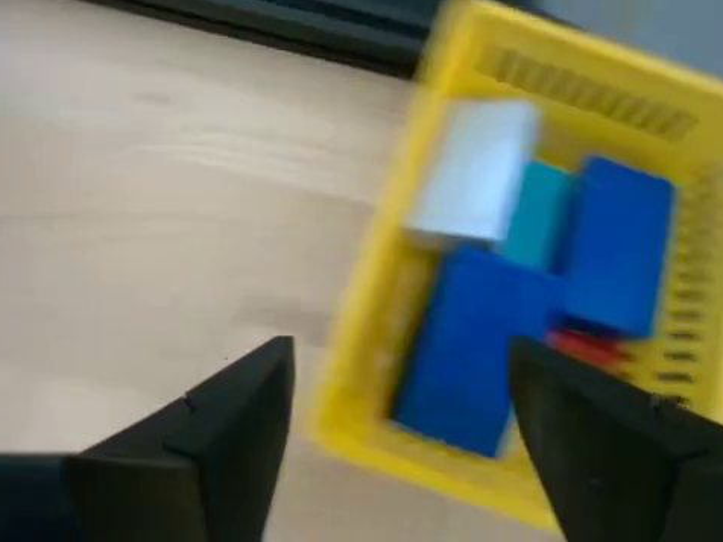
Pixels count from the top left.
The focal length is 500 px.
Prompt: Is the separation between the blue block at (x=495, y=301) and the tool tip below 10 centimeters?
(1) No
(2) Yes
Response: (2) Yes

